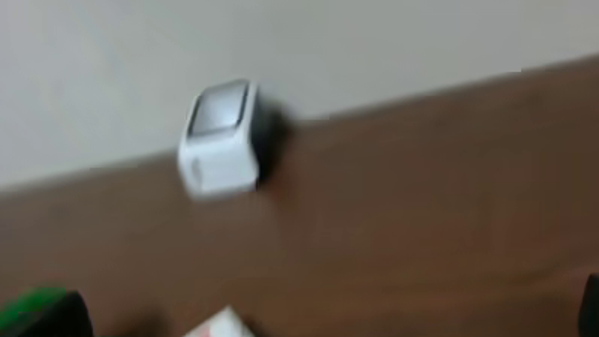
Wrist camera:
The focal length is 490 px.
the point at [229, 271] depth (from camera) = 42.7 cm
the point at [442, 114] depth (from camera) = 53.5 cm
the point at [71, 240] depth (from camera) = 57.8 cm
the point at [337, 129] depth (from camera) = 58.9 cm
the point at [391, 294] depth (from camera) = 34.1 cm
